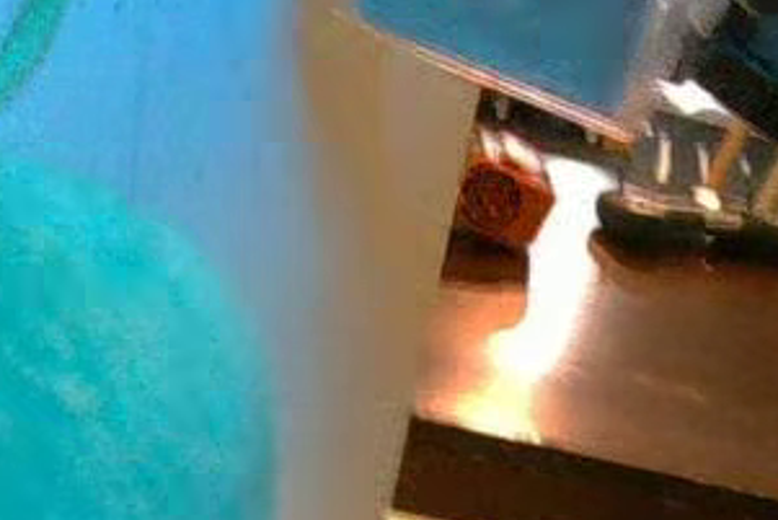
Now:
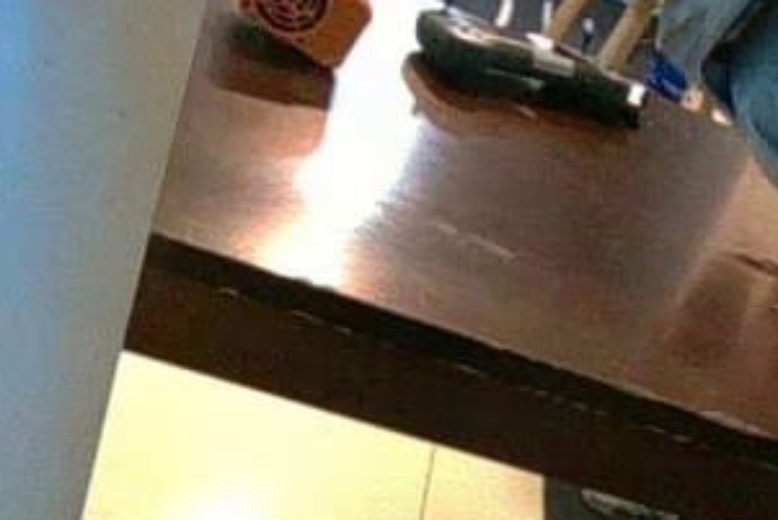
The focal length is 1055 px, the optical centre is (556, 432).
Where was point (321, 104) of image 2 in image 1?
[520, 281]
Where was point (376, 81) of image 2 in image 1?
[564, 255]
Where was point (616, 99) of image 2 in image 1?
out of view
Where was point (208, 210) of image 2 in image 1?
[441, 387]
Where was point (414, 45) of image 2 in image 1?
[596, 222]
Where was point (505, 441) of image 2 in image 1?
out of view
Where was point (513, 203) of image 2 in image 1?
[699, 349]
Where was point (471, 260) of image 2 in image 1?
[668, 405]
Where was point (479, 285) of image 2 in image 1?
[678, 427]
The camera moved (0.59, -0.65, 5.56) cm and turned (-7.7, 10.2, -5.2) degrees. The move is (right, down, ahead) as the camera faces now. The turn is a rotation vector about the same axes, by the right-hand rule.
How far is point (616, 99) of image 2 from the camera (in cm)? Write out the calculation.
In image 1: out of view, so can't triangulate
Estimated depth ≈ 86.8 cm
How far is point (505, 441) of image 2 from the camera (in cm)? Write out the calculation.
In image 1: out of view, so can't triangulate
Estimated depth ≈ 53.8 cm
